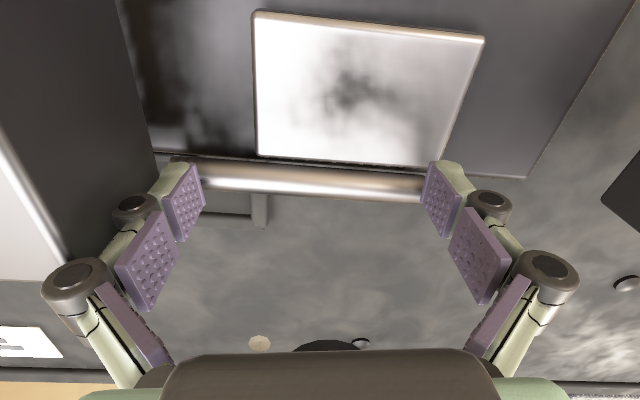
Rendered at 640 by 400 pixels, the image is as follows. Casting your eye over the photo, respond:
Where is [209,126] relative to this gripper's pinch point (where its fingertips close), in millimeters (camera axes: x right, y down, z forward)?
(-50, -28, 5)

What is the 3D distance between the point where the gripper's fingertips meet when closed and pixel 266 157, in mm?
33

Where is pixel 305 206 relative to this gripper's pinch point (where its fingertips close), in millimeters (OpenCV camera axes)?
(-7, 12, 74)

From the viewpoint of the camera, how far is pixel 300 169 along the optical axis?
0.483 ft

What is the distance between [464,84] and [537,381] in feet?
0.362

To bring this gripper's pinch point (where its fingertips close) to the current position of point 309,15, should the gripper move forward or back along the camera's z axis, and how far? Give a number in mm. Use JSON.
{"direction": "back", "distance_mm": 29}

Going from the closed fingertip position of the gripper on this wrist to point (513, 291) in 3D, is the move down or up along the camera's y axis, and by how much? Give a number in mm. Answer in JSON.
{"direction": "down", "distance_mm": 32}

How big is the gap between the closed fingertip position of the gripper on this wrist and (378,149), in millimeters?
34

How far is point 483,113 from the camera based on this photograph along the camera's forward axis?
0.472 ft

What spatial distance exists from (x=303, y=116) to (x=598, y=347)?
0.440m

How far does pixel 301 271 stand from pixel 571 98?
206 millimetres

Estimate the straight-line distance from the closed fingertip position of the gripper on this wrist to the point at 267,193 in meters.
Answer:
0.026

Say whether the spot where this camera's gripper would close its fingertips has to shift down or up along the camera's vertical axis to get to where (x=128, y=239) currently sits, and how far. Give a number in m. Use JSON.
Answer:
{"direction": "down", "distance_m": 0.020}

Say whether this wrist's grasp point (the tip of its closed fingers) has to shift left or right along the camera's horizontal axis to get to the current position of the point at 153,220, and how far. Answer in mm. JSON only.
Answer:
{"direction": "left", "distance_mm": 52}

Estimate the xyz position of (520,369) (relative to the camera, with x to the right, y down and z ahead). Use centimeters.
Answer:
(24.9, 21.0, 37.5)

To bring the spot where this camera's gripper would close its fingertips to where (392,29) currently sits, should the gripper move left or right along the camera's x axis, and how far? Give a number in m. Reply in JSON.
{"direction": "right", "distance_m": 0.030}

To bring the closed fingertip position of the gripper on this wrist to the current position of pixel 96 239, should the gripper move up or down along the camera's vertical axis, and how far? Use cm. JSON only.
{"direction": "down", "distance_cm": 2.0}

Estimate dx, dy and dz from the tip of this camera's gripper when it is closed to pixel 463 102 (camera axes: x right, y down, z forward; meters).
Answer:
(0.069, -0.038, 0.001)

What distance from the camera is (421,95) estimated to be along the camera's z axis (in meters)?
0.126

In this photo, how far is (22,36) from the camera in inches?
2.58
